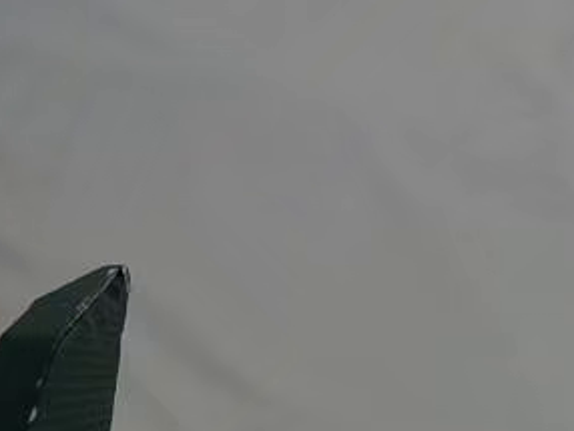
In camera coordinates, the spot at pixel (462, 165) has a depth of 51 centimetres.
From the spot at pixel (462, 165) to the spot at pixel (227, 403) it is 21 centimetres.
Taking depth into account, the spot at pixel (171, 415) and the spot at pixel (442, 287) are 16 centimetres apart.
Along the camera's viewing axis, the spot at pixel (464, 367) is 42 centimetres out.
